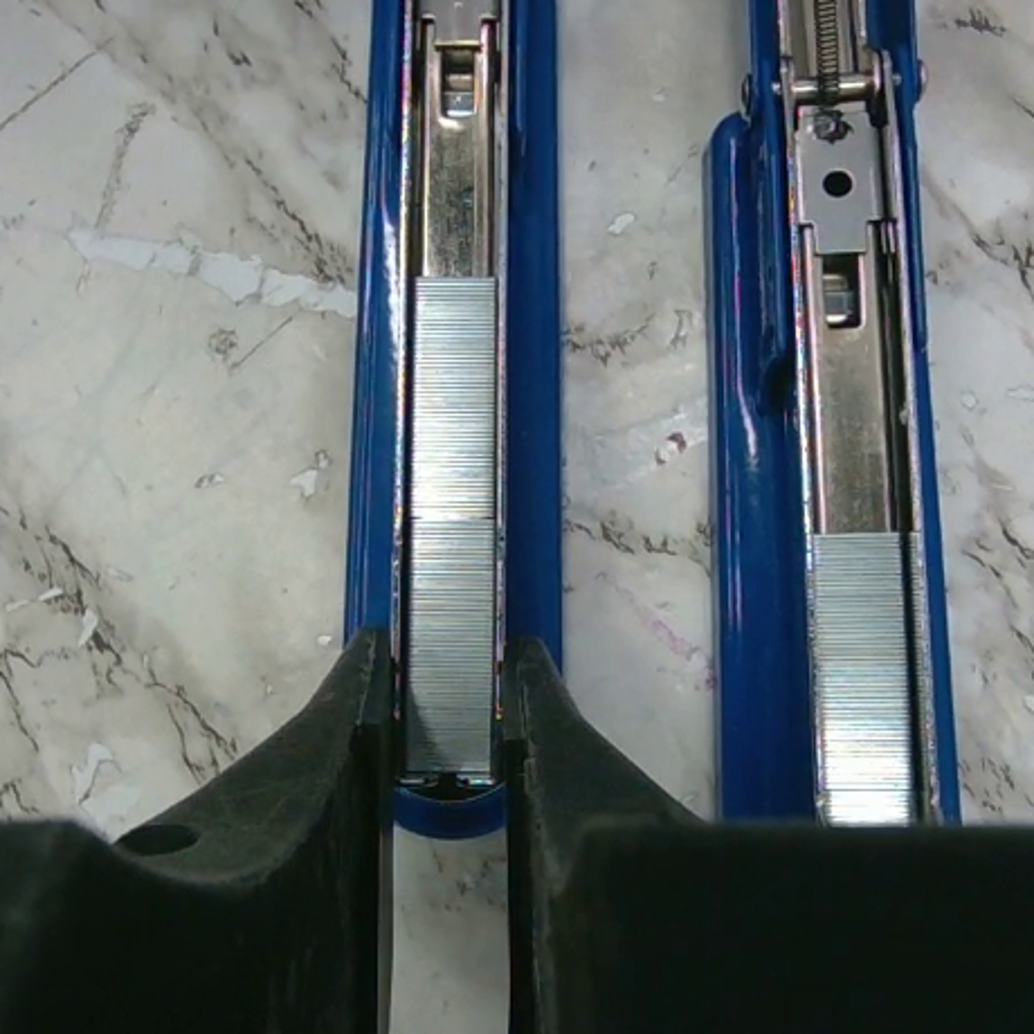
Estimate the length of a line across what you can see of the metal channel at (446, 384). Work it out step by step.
Physical size ≈ 1.3 cm
Opposite edges: (408, 384), (500, 385)
Apparent size = √((500 - 408)² + (385 - 384)²) = 92 px
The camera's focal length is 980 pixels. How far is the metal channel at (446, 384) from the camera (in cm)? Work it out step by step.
Depth = focal length · physical size / apparent size = 980 · 1.3 / 92 = 13.8 cm
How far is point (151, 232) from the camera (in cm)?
18.4
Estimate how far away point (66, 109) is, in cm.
18.8
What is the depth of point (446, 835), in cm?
13.7
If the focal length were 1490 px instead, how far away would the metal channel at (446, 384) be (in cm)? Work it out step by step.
Depth = focal length · physical size / apparent size = 1490 · 1.3 / 92 = 21.1 cm
